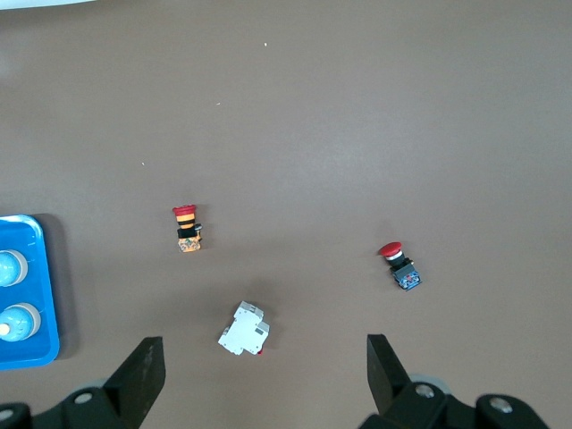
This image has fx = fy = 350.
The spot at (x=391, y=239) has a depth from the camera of 602 millimeters.
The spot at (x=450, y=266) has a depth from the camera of 603 millimeters.
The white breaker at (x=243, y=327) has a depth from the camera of 580 millimeters.
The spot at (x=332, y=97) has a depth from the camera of 588 millimeters.
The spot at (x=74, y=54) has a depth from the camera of 592 millimeters.
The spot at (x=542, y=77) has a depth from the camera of 580 millimeters.
